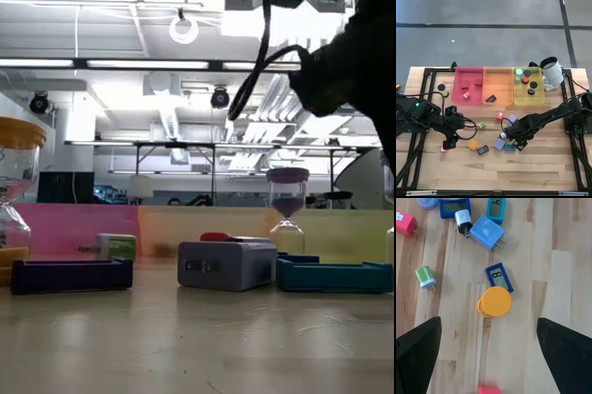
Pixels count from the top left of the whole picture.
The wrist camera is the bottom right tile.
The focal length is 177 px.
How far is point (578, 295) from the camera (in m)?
0.361
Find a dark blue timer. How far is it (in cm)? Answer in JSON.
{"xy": [498, 278], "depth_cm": 34.6}
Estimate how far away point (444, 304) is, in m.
0.347
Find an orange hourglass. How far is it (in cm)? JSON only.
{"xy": [494, 301], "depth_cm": 25.3}
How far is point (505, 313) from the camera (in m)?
0.252
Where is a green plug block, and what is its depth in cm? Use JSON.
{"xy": [424, 276], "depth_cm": 32.3}
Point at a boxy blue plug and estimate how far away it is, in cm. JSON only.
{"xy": [486, 232], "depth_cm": 34.1}
